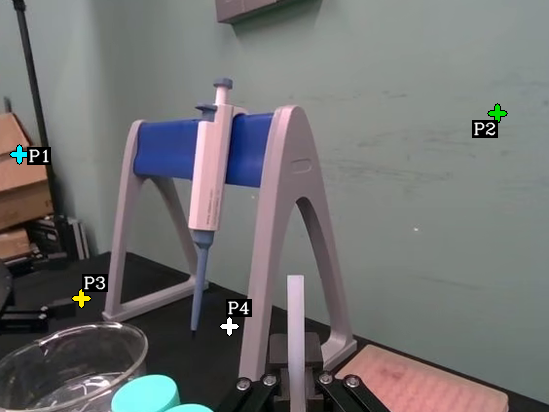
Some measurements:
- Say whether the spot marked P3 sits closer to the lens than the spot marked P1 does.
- yes
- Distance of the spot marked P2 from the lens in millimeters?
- Somewhere near 558 mm.
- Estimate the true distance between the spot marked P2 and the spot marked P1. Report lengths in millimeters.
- It's about 1724 mm.
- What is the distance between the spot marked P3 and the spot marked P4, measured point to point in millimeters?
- Looks like 269 mm.
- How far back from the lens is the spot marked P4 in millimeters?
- I'd say 502 mm.
